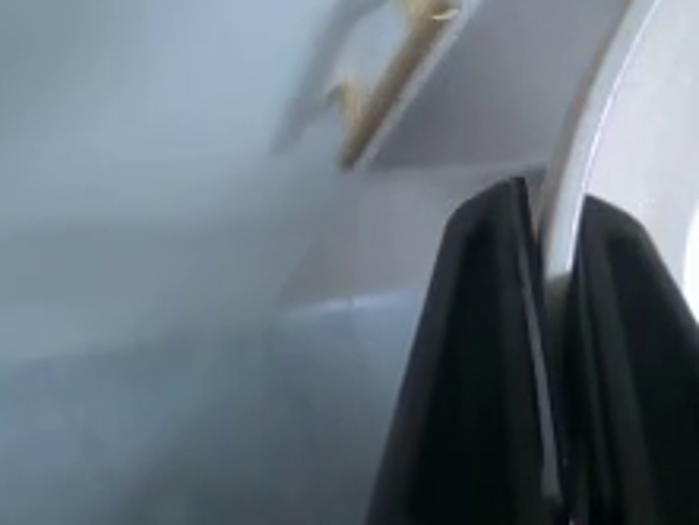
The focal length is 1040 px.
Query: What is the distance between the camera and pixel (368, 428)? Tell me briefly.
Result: The depth is 1006 mm.
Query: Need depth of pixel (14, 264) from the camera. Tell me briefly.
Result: Roughly 602 mm from the viewpoint.
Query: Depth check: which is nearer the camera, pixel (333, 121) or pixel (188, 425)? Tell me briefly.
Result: That would be pixel (333, 121).
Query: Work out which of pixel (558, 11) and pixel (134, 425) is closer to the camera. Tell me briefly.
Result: Pixel (558, 11) is closer to the camera.
